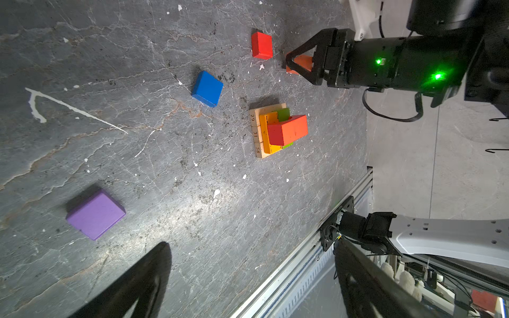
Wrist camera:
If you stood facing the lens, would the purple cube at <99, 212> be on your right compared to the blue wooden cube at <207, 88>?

yes

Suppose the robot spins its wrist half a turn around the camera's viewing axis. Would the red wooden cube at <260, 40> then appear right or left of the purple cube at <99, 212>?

left

